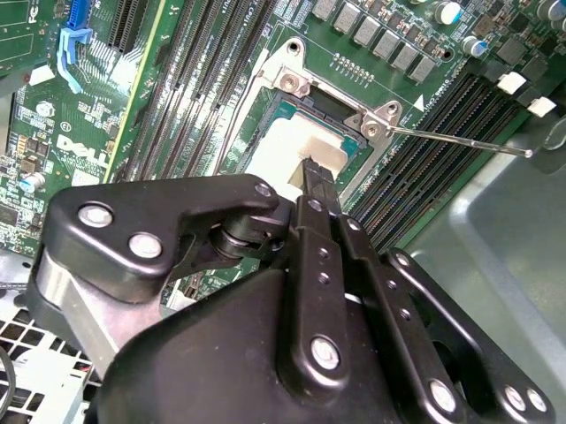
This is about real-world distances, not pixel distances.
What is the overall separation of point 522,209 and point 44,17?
0.698 ft

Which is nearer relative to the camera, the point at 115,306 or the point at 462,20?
the point at 115,306

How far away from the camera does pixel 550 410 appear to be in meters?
0.087

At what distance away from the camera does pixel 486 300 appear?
0.156 metres

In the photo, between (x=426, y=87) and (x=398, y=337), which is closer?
(x=398, y=337)

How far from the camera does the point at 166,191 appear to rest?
0.090 metres

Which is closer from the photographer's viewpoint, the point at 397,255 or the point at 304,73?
the point at 397,255

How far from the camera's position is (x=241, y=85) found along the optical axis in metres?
0.162

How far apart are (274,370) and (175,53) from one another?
5.52 inches

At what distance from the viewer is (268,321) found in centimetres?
7.3

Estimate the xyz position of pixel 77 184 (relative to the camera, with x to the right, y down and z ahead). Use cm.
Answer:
(-11.4, -1.4, 19.3)

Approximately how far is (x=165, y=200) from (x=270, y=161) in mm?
95

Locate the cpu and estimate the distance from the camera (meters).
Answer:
(283, 147), 0.172 meters

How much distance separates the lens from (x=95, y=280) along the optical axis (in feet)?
0.222

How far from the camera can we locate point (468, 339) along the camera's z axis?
98 mm

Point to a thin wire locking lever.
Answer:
(459, 140)

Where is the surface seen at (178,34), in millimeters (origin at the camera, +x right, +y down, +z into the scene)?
(-45, -76, 149)

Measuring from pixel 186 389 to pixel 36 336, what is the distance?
25.9 cm

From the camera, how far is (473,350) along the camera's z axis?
9.5cm
